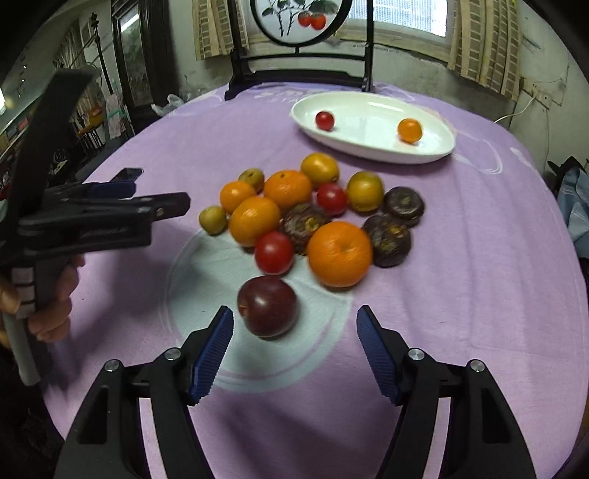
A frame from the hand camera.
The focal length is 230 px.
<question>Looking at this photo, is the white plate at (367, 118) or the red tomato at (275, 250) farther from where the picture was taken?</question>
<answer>the white plate</answer>
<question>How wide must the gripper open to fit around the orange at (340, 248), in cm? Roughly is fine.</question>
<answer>4 cm</answer>
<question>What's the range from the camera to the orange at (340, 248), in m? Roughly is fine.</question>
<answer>0.14 m</answer>
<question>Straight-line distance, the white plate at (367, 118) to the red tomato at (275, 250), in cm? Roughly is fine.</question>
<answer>32 cm</answer>
